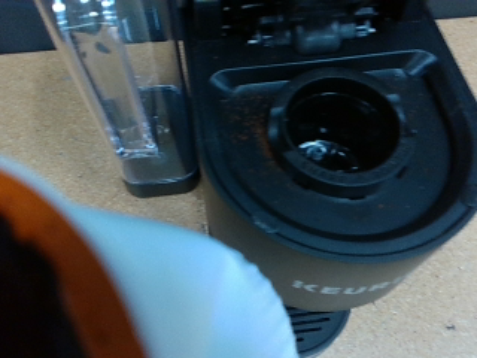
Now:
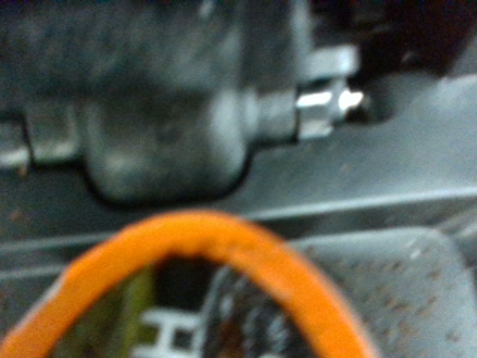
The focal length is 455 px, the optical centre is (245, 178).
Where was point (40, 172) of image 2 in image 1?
[280, 48]
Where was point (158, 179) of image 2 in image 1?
[319, 46]
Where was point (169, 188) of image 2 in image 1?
[322, 49]
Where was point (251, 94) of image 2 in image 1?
[345, 22]
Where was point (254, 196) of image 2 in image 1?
[347, 53]
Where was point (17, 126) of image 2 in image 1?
[273, 33]
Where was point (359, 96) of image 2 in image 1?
[376, 27]
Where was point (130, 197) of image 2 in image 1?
[310, 53]
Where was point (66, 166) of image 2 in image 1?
[287, 46]
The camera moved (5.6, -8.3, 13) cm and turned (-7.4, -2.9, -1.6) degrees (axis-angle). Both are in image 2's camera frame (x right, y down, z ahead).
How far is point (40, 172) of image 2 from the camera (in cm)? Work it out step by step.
Same point in image 1: (280, 48)
Lens distortion: small
Without the rotation = (280, 48) rotated by (7.4, 2.9, 1.6) degrees = (310, -18)
Shift in x = 310 - 40 = 270 px
Pixels from centre = 310 - 245 = 65 px
Depth = (focal length * move right - pixels from centre * move ahead) / shift = (455 * 5.6 - 65 * 13) / 270 = (2548 - 845) / 270 = 1703 / 270 = 6.3 cm
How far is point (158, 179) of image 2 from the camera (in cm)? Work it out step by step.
Same point in image 1: (319, 46)
Lens distortion: small
Without the rotation = (319, 46) rotated by (7.4, 2.9, 1.6) degrees = (352, -20)
Shift in y = -20 - 179 = -199 px
Pixels from centre = -20 - 178 = -198 px
Depth = (focal length * move down - pixels from centre * move ahead) / shift = (455 * (-8.3) - (-198) * 13) / (-199) = (-3776.5 - (-2574)) / (-199) = -1202.5 / (-199) = 6.0 cm
